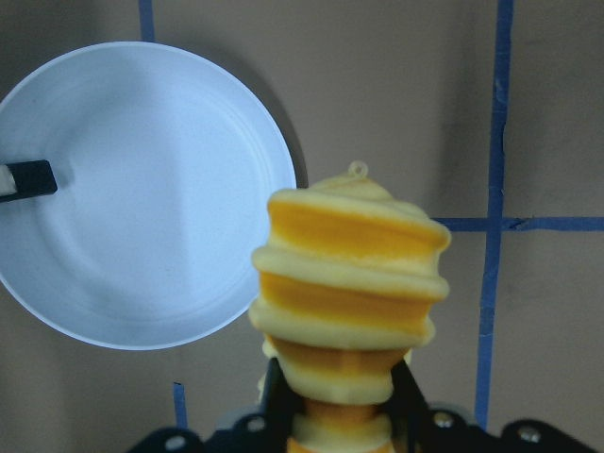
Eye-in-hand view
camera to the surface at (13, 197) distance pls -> about 27.7 centimetres
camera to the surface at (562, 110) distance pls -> about 28.9 centimetres
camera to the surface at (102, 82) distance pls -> about 30.1 centimetres
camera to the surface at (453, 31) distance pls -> about 28.7 centimetres
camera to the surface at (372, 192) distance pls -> about 14.5 centimetres
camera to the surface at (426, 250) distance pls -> about 14.0 centimetres
